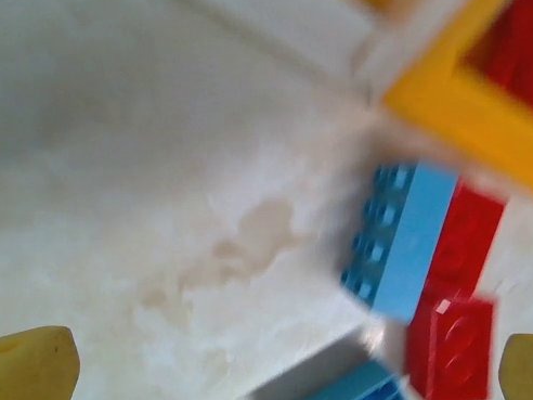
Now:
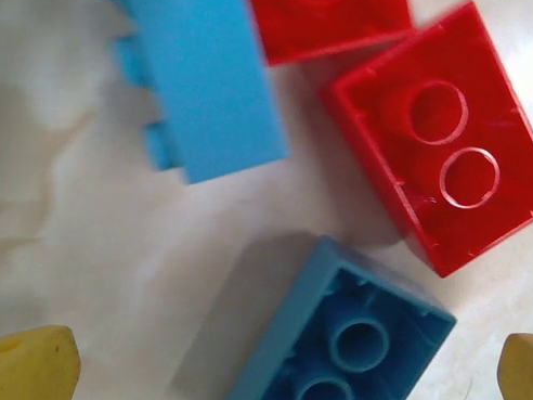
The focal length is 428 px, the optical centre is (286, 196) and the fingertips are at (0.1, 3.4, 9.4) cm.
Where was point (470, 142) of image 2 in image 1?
[466, 355]
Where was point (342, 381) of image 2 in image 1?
out of view
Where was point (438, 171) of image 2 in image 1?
[449, 360]
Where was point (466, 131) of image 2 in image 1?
[467, 349]
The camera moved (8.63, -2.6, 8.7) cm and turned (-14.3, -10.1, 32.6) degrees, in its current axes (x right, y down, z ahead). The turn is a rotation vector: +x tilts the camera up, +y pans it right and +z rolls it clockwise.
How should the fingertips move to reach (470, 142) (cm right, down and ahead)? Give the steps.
Match in image 1: (466, 355)
Lens distortion: small
With the camera's turn undone = (466, 355) rotated by (14.3, 10.1, -32.6) degrees = (586, 107)
Disparity in x = 586 − 470 = 116 px
Pixels from centre = 586 − 286 = 300 px
Depth = (focal length × move right − pixels from centre × move ahead) ÷ disparity = (428 × 8.63 − 300 × 8.7) ÷ 116 = (3693.64 − 2610) ÷ 116 = 1083.64 ÷ 116 = 9.3 cm
Right of the camera = (x − centre x) × depth ÷ focal length = (470 − 286) × 9.3 ÷ 428 = 4.0 cm
Down from the camera = (y − centre y) × depth ÷ focal length = (142 − 196) × 9.3 ÷ 428 = -1.2 cm
From the fingertips = (right, down, depth) − fingertips = (4.0, -1.2, 9.3) − (0.1, 3.4, 9.4) = (3.9, -4.6, -0.1) cm
If I closed now, would that point be between the fingertips? no
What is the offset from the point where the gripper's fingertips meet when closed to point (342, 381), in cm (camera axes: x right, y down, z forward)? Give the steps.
Match in image 1: out of view, so can't triangulate
Depth ≈ 9.6 cm
Right of the camera = (x − centre x) × depth ÷ focal length = (342 − 286) × 9.6 ÷ 428 = 1.3 cm
Down from the camera = (y − centre y) × depth ÷ focal length = (381 − 196) × 9.6 ÷ 428 = 4.1 cm
From the fingertips = (right, down, depth) − fingertips = (1.3, 4.1, 9.6) − (0.1, 3.4, 9.4) = (1.2, 0.7, 0.2) cm
If I closed now, would that point be between the fingertips? yes
